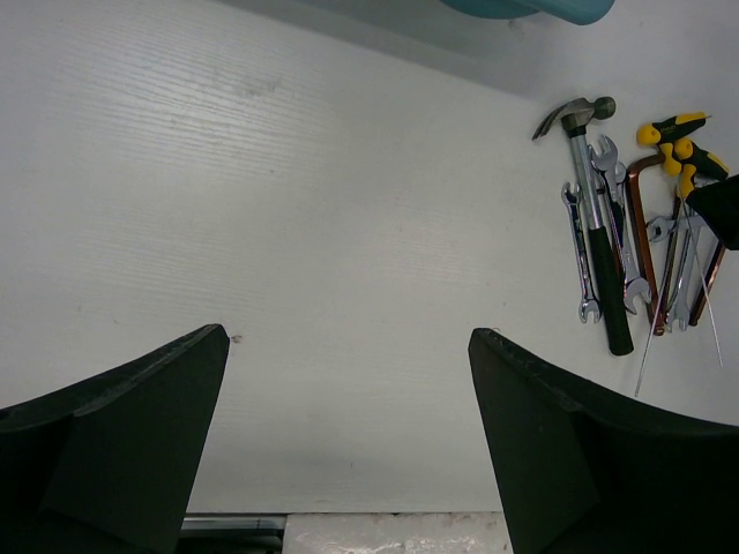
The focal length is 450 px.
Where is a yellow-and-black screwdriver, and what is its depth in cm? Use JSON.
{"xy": [661, 133], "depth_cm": 42.6}
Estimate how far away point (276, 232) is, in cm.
34.5
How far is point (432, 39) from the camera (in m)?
0.369
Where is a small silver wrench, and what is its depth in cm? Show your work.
Pixel: (570, 193)
Opposite edges: (571, 186), (590, 312)
Apparent size = √((590 − 571)² + (312 − 186)²) = 127 px
True size ≈ 12.0 cm
Distance = focal length × true size ÷ apparent size = 450 × 12.0 ÷ 127 = 42.5 cm
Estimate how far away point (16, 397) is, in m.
0.304
